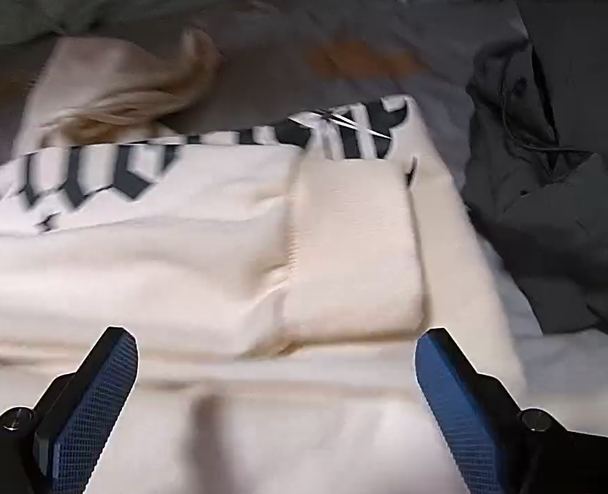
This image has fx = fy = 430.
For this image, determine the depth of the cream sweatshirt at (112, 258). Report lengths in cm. 20.1 cm
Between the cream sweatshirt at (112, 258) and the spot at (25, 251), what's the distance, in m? 0.069 m
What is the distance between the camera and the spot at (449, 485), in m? 0.129 m
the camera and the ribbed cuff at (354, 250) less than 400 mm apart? yep
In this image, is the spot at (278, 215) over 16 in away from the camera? nope
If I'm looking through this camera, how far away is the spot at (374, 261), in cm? 18.2 cm
